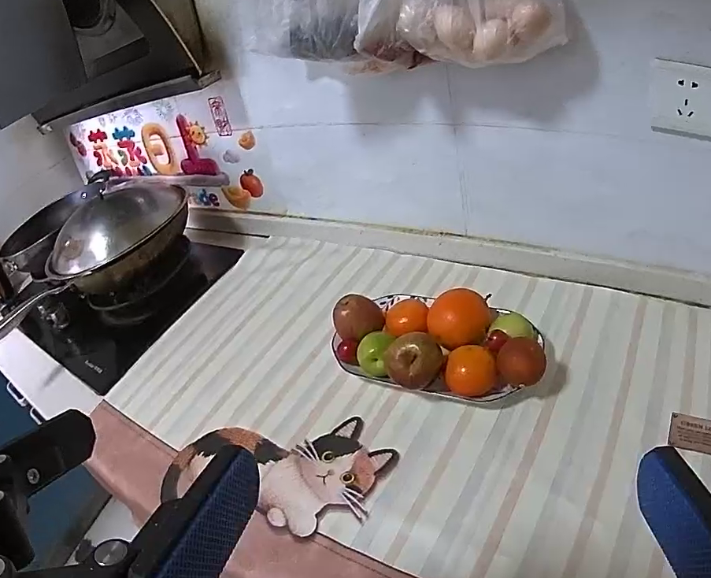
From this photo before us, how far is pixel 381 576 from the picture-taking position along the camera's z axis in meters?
0.405

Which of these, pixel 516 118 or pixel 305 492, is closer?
pixel 305 492

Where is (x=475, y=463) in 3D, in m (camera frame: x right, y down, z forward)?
(0.123, 0.185, 0.481)

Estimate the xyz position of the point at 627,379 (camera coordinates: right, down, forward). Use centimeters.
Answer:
(32.0, 10.7, 50.8)

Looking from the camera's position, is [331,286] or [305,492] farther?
[331,286]

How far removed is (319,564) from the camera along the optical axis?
0.430m

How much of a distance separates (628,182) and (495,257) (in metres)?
0.242

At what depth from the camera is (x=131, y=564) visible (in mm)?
74

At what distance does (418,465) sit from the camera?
1.632ft

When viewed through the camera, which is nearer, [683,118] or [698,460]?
[698,460]

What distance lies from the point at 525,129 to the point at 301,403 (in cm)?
45.7

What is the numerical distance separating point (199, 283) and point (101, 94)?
0.472m

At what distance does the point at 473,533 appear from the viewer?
41.8 cm

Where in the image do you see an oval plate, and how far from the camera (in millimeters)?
[497, 395], 524 millimeters

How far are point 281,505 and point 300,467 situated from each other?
0.175 ft

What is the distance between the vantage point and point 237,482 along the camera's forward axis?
0.107 m

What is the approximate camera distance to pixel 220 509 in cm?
9.8

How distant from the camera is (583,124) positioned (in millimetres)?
534
